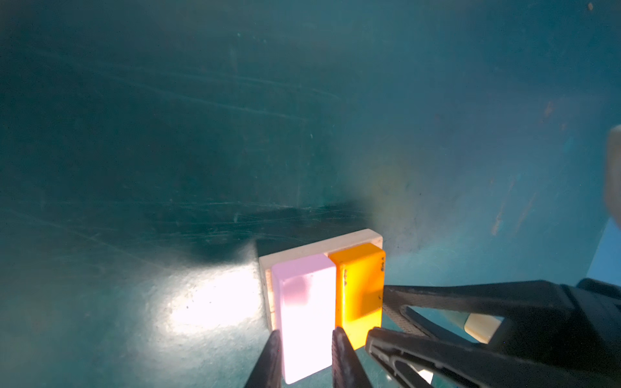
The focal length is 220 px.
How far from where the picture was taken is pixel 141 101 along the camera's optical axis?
8.5 cm

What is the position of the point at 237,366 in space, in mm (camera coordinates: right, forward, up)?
(-44, 135, -92)

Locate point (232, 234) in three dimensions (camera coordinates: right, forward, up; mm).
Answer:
(-39, 113, -12)

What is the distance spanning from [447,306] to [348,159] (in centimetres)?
9.4

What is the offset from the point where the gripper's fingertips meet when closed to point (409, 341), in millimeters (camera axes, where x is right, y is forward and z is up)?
(48, 6, -6)

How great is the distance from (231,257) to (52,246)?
2.68 inches

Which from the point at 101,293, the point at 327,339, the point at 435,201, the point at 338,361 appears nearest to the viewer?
the point at 338,361

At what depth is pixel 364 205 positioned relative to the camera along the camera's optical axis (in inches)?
5.66

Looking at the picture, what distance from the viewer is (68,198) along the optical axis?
0.274 ft

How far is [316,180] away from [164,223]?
0.08 meters

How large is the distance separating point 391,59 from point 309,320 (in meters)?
0.14

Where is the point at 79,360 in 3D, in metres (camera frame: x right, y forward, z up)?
(-0.105, 0.099, -0.064)

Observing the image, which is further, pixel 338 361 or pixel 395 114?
pixel 395 114

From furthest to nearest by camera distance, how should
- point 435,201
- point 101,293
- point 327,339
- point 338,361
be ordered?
point 435,201 > point 327,339 > point 101,293 > point 338,361

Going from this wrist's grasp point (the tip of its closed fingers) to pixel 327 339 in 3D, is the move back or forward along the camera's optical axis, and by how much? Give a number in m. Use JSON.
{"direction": "forward", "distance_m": 0.027}

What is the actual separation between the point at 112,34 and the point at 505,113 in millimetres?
253

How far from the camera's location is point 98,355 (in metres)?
0.10

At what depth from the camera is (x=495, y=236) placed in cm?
22.4

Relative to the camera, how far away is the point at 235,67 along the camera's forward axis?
9.5 centimetres

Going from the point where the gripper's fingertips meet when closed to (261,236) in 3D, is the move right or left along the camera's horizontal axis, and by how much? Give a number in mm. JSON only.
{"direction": "left", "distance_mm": 25}

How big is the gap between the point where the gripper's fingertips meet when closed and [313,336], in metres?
0.03

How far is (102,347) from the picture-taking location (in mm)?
101

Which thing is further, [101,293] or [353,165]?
[353,165]

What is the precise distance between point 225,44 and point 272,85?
0.02 metres

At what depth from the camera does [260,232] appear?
119 millimetres

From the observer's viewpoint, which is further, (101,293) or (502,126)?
(502,126)

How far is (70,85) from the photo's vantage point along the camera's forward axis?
0.08 m
